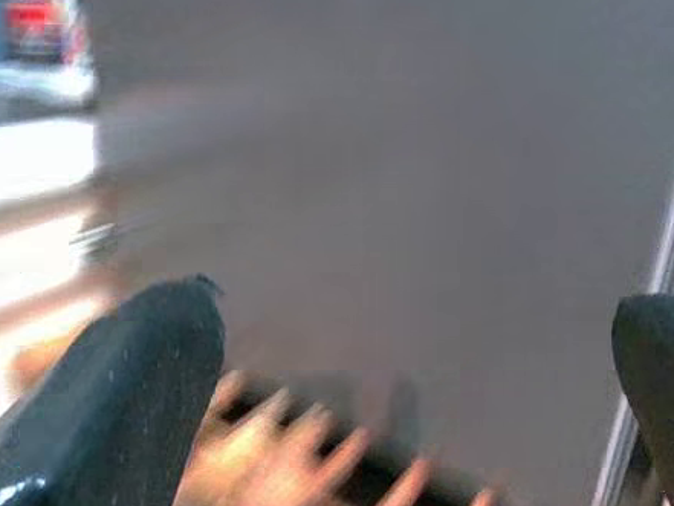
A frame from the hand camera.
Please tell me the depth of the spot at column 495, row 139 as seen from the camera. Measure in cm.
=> The depth is 28cm.
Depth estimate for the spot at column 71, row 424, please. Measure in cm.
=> The camera is 6cm from the spot at column 71, row 424.
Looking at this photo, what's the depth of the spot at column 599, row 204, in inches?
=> 10in from the camera.
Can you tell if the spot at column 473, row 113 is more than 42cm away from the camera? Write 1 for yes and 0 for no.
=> 0
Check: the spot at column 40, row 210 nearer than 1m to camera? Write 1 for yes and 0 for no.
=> 1
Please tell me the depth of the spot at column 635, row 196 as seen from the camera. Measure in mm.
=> 254mm, roughly.
